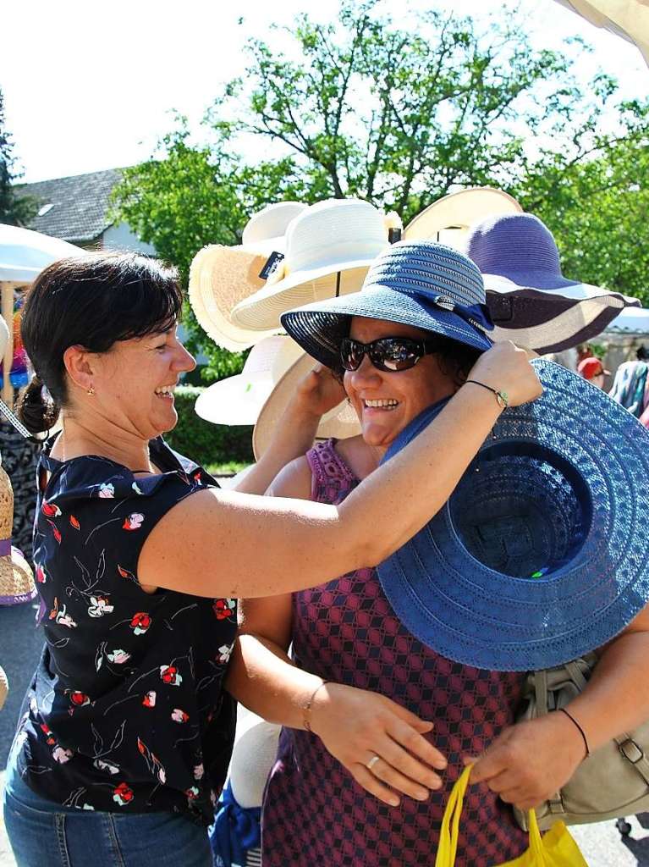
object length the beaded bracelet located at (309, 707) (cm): 6
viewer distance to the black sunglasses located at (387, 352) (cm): 153
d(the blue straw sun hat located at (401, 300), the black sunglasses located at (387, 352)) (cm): 10
